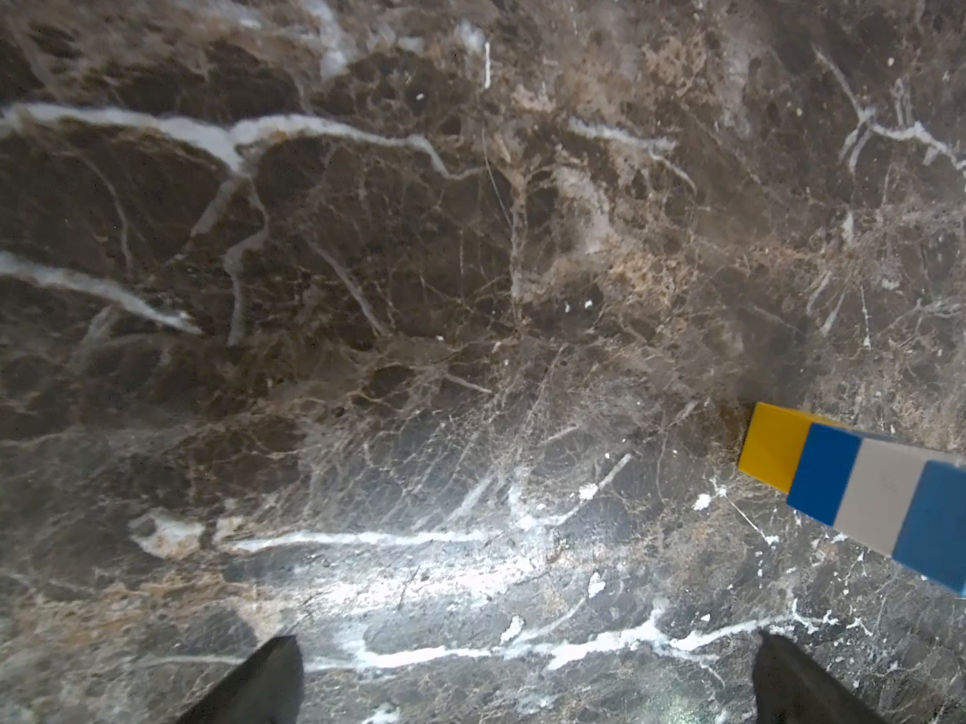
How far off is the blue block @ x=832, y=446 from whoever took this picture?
6.5in.

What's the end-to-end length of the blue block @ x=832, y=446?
1.3in.

